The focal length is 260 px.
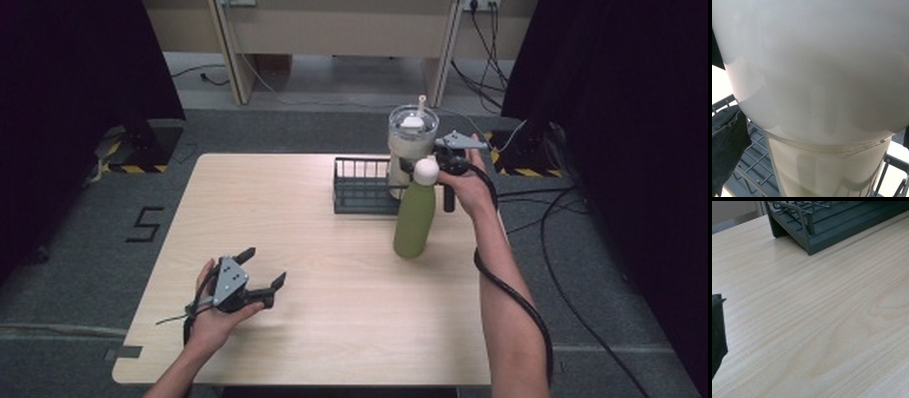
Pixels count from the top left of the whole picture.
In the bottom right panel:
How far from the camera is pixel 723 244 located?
41.1 cm

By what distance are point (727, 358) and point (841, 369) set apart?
3.54 inches

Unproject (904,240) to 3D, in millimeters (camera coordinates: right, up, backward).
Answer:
(118, 74, -328)

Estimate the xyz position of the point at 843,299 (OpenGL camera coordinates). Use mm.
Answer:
(30, 0, -246)

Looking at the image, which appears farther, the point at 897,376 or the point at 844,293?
the point at 844,293

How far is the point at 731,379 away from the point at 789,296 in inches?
4.05

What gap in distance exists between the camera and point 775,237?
1.305 feet

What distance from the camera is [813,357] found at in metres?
0.194

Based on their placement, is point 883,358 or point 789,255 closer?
point 883,358

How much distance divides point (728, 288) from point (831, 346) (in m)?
0.150

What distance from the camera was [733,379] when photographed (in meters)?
0.189

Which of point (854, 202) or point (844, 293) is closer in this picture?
point (844, 293)

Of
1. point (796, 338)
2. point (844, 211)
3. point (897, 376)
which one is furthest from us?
point (844, 211)

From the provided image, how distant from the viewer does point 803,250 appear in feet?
1.141

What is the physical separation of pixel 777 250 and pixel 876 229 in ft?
0.464

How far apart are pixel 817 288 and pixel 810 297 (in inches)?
0.60

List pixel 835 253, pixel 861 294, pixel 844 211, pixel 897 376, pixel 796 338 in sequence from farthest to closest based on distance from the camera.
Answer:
pixel 844 211 → pixel 835 253 → pixel 861 294 → pixel 796 338 → pixel 897 376

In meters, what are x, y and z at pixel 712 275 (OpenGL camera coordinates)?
(-0.123, 0.030, -0.325)

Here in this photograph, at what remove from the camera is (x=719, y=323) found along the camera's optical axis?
0.095m

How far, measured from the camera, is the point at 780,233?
1.288 feet

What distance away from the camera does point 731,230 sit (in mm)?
457

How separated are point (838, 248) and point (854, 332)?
0.506 feet

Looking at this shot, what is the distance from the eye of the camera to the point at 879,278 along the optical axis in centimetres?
26.5
